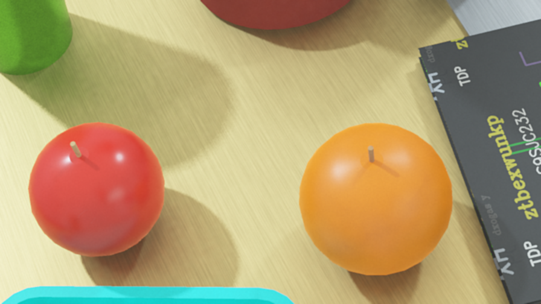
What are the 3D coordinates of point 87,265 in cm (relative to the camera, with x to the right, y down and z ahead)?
(-9.7, 6.0, 51.3)

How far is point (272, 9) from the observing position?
0.567 meters

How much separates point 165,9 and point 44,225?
0.184 metres

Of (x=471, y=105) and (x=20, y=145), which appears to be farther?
(x=20, y=145)

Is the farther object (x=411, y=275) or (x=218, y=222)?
(x=218, y=222)

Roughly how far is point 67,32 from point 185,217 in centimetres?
15.3

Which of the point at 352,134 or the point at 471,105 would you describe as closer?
the point at 352,134

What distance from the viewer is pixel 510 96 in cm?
52.2

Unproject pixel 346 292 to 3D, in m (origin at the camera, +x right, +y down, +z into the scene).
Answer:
(0.038, 0.070, 0.484)

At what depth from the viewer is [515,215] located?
0.482 meters

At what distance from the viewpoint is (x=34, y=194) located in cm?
47.9

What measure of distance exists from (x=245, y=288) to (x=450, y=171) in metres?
0.127

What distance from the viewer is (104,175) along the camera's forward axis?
0.469 metres

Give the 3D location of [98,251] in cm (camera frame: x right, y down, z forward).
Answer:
(-8.5, 5.0, 48.4)

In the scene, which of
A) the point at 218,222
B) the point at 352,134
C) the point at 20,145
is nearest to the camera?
the point at 352,134

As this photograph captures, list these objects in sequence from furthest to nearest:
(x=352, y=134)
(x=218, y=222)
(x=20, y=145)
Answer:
(x=20, y=145) → (x=218, y=222) → (x=352, y=134)

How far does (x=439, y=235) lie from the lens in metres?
0.455

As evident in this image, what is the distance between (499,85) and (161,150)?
190mm

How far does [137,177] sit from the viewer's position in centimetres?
47.6

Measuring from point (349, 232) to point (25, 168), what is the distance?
0.689 ft

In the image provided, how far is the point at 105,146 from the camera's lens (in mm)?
477

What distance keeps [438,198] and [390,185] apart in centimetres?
2.5

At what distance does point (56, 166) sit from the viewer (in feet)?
1.554
